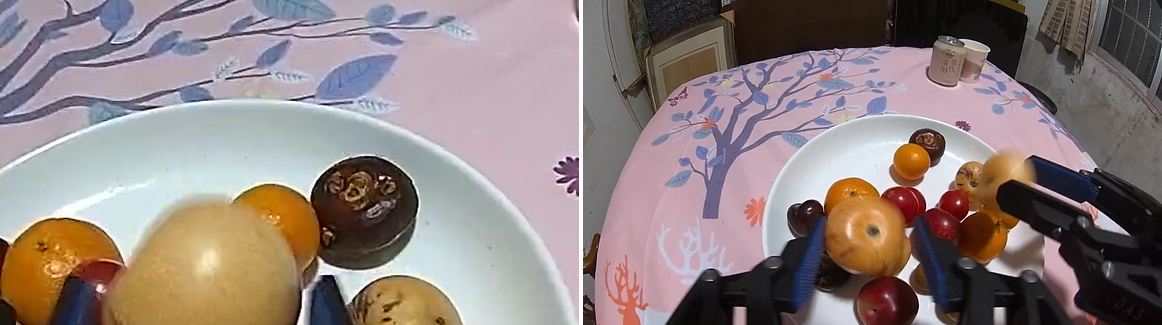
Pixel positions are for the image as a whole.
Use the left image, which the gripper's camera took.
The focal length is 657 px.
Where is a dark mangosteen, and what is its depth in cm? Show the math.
Location: (361, 208)
Endpoints: (318, 219), (418, 202)
Span in the image = √((418 - 318)² + (219 - 202)²) = 101 px
Physical span ≈ 3.8 cm
Distance = focal length × physical span / span in the image = 657 × 3.8 / 101 = 24.7 cm
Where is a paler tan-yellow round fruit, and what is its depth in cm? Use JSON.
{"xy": [204, 304], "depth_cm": 10.9}
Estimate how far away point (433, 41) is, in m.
0.368
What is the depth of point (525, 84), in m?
0.321
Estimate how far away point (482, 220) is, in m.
0.219
